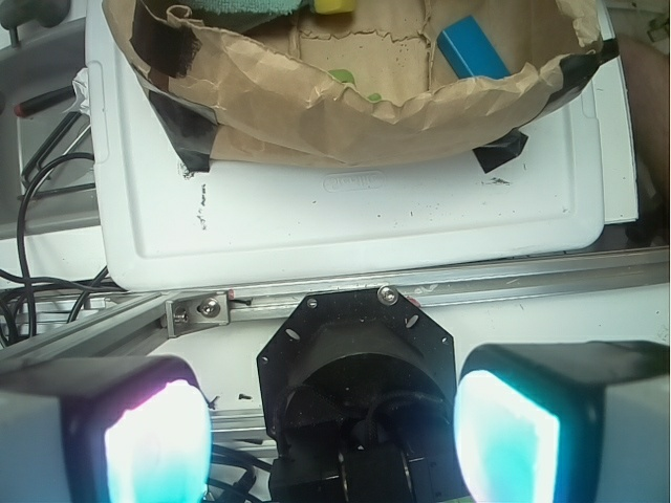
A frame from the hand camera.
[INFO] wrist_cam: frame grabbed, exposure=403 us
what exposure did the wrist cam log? The wrist cam logged an exposure of 403 us.
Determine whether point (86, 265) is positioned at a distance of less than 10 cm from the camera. Nope
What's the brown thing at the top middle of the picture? It's an open brown paper bag with black tape on it.
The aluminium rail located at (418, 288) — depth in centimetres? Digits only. 28.6
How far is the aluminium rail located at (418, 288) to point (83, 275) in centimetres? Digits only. 29.6
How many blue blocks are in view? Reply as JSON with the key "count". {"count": 1}
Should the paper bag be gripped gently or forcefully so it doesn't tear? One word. Gently
